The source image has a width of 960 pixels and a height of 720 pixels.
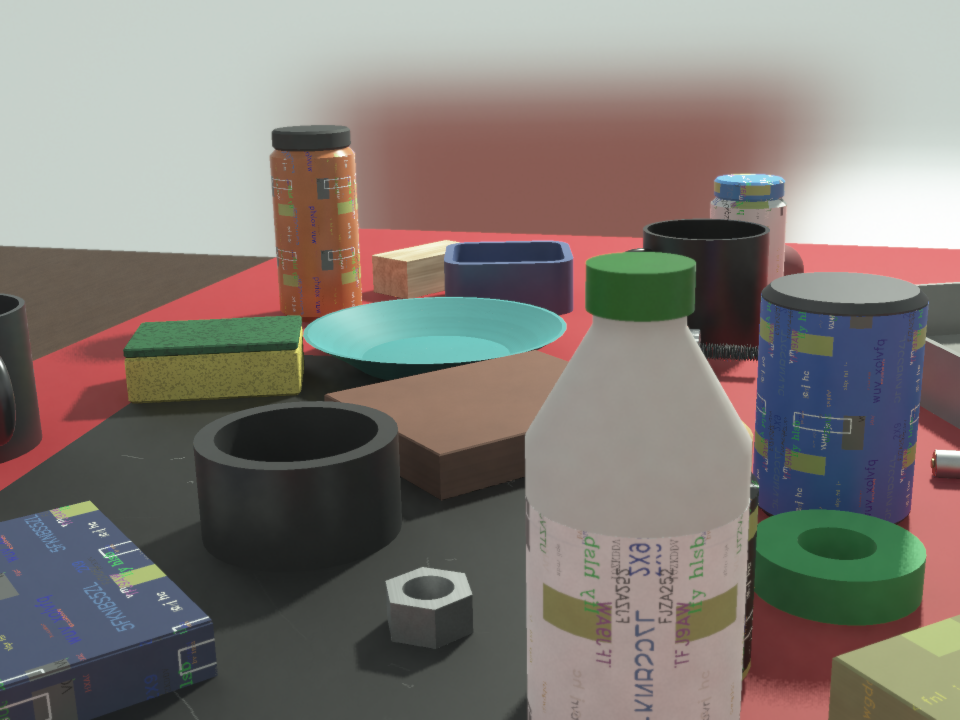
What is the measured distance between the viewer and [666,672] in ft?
1.060

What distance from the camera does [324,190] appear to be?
36.07 inches

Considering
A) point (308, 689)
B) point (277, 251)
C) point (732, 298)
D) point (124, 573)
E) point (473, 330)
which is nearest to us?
point (308, 689)

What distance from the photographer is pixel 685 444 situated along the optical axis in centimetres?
31.0

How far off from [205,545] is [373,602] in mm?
99

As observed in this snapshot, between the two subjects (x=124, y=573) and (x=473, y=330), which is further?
(x=473, y=330)

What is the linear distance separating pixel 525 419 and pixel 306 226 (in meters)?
0.356

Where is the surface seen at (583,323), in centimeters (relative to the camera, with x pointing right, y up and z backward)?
(8.1, 2.9, -92.9)

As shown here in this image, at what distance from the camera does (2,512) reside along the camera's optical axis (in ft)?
1.936

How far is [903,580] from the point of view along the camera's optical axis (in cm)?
46.5

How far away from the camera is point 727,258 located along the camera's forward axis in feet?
2.669

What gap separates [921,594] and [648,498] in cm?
22.6

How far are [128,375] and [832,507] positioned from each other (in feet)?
1.444

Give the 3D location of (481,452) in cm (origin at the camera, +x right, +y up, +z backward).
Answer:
(0.1, -4.7, -60.0)

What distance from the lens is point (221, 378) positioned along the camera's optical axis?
755mm

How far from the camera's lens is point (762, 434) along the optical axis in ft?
1.828

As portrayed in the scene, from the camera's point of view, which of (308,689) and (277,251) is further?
(277,251)
